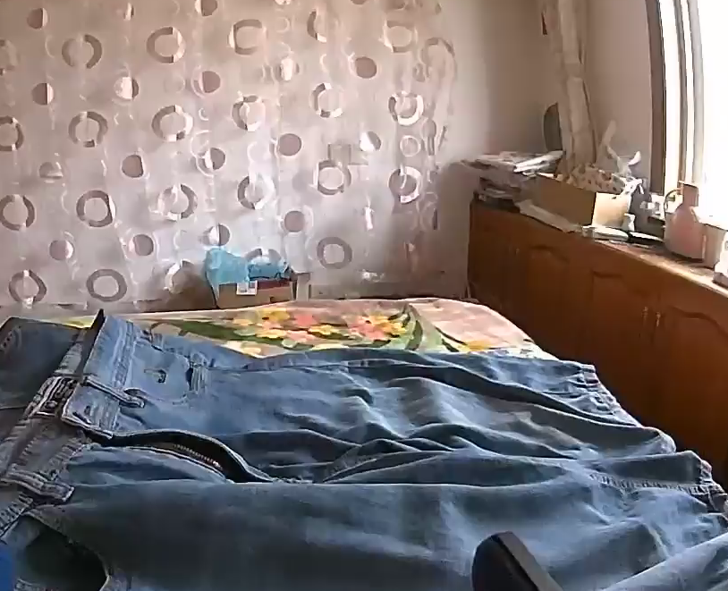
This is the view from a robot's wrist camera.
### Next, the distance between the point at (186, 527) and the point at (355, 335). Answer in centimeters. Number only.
114.2

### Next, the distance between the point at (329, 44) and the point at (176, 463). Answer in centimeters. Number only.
214.1

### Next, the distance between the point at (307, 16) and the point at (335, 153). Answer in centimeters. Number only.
60.1

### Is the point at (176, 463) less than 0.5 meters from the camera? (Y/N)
Y

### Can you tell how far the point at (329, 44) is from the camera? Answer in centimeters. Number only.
214.5

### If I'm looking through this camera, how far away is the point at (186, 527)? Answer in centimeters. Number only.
28.8

